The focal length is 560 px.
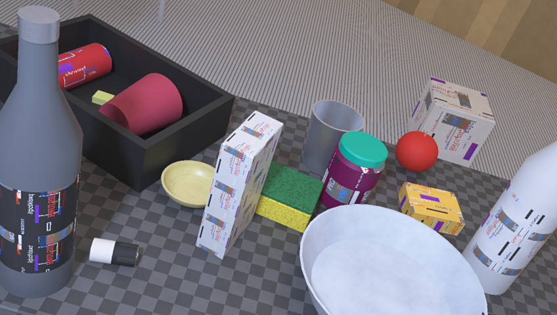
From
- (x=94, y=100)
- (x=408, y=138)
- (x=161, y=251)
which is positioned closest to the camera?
(x=161, y=251)

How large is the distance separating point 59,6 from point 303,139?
198.2cm

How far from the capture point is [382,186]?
0.89 metres

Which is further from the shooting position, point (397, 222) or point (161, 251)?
point (397, 222)

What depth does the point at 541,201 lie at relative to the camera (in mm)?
666

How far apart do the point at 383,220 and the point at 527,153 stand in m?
2.08

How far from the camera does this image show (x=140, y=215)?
704 millimetres

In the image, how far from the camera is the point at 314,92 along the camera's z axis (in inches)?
98.70

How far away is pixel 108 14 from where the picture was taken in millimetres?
2572

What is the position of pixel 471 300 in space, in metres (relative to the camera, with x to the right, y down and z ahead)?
(0.241, 0.180, 0.698)

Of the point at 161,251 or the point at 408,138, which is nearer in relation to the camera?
the point at 161,251

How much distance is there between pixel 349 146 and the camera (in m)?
0.76

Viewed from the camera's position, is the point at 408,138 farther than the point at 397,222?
Yes

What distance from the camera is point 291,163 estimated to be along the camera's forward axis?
87.5 cm

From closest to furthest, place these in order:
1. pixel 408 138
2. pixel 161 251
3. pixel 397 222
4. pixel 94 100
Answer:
pixel 161 251 < pixel 397 222 < pixel 94 100 < pixel 408 138

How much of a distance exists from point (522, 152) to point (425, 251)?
2053 mm

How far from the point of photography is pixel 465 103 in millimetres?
2239

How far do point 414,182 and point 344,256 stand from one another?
0.820ft

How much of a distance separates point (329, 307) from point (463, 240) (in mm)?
284

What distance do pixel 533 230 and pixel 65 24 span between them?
740mm

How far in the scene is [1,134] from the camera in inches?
18.24

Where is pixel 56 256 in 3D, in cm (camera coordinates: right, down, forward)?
(-22.0, 9.8, 55.2)

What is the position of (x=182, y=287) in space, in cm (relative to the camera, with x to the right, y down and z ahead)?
(-10.9, 14.8, 63.6)
